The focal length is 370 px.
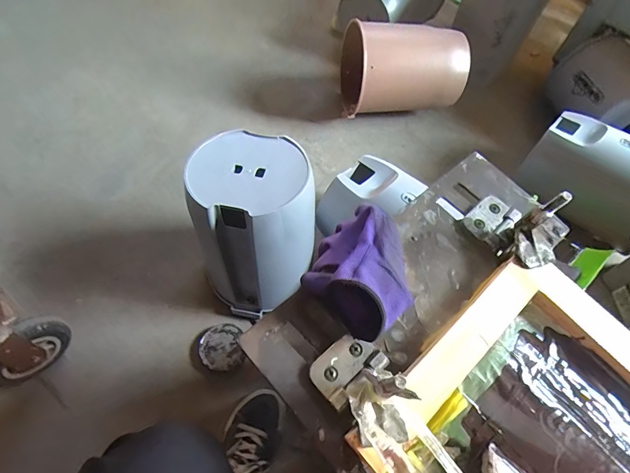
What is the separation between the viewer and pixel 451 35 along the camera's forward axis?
105.1 centimetres

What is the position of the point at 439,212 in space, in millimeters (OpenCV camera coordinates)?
(140, -27, 414)

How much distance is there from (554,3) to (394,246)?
189.5 cm

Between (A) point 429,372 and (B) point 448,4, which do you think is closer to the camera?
(A) point 429,372

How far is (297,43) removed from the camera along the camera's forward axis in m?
1.493

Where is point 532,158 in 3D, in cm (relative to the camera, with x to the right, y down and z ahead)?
(57.8, -20.7, 98.1)

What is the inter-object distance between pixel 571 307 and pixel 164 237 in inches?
34.99

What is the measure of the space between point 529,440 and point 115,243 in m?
0.974

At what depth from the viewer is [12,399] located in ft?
2.589

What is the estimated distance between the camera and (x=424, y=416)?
0.960ft

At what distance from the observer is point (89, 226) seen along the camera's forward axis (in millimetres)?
1105

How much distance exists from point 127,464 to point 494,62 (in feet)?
4.907

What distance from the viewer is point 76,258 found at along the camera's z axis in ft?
3.170

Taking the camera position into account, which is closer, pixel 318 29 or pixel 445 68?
pixel 445 68

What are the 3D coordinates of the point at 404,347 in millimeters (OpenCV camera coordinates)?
(82, 102, 339)

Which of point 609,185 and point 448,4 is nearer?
point 609,185

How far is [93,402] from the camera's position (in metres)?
0.799

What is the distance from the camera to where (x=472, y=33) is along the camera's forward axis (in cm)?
124.0

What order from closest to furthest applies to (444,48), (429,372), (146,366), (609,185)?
(429,372), (146,366), (609,185), (444,48)

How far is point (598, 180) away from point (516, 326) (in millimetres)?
811

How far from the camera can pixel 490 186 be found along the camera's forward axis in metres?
0.437

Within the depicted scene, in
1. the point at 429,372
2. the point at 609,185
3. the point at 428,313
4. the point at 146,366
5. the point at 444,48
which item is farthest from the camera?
the point at 444,48

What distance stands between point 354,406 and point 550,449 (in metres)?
0.185
